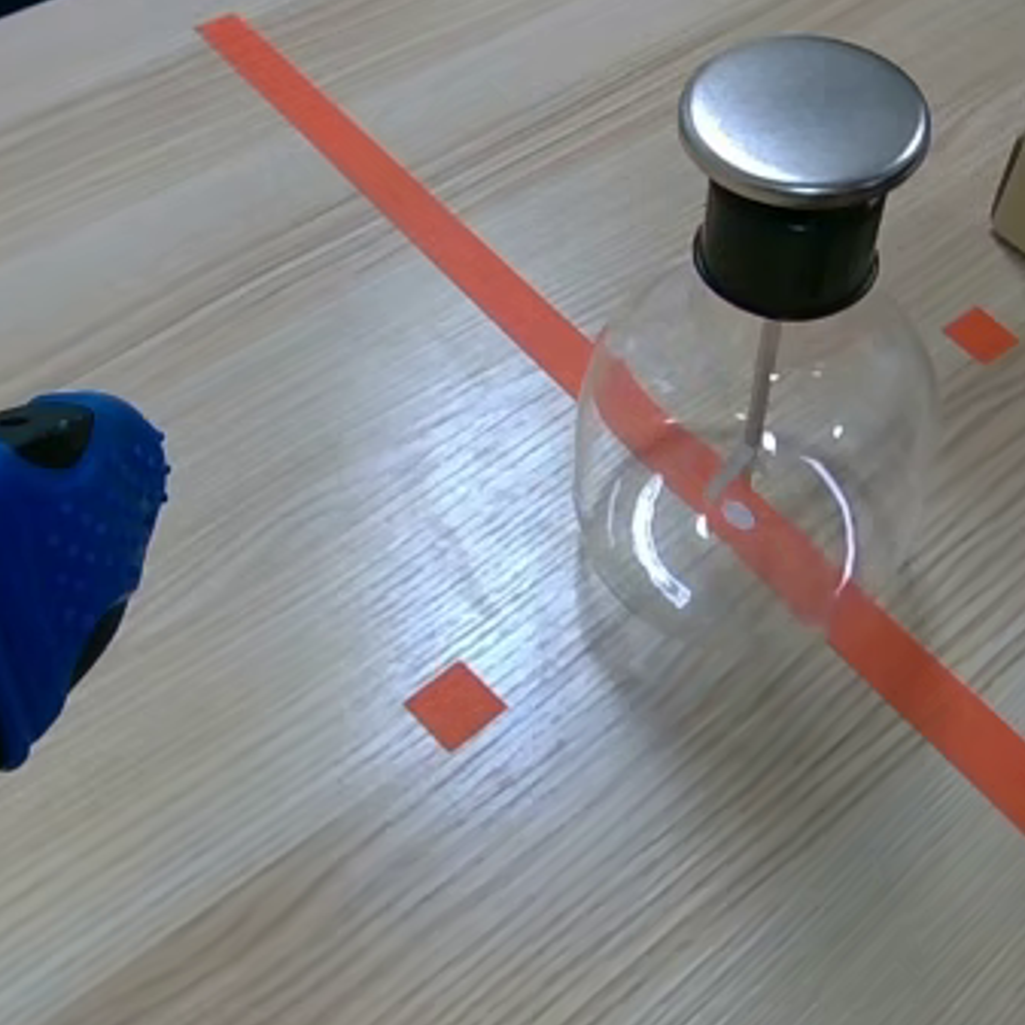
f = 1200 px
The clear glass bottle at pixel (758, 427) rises 15.5 cm from the work surface.
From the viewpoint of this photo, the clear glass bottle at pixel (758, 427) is 27.2 cm away.
